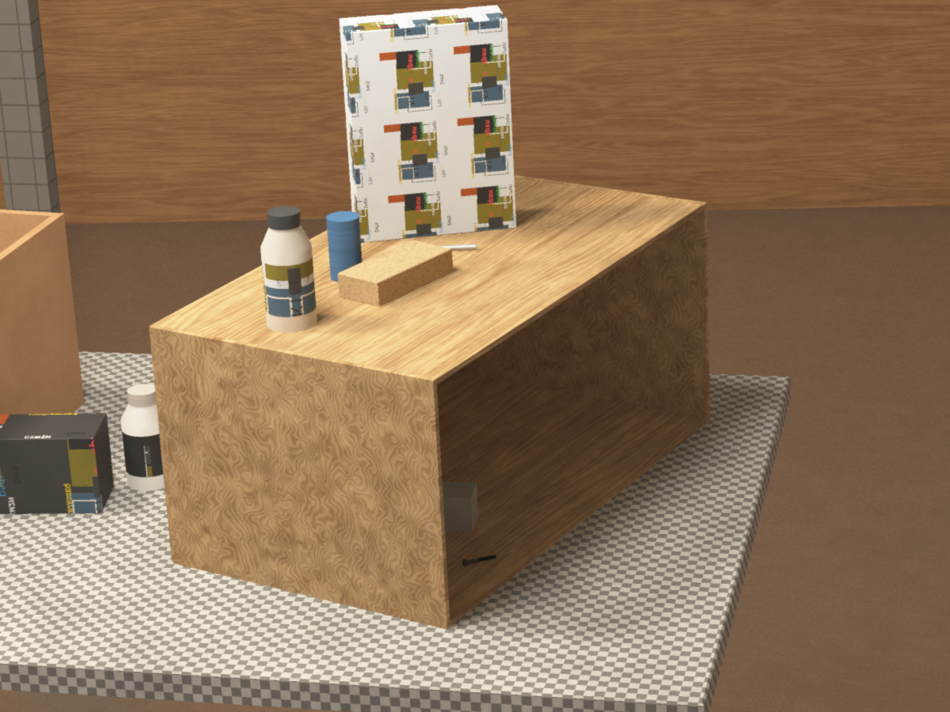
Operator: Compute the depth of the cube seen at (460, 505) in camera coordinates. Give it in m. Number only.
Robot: 2.62
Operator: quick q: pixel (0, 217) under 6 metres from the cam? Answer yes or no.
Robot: yes
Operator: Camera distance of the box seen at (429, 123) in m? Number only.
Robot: 2.68
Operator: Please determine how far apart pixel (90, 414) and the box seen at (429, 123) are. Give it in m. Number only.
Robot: 0.45
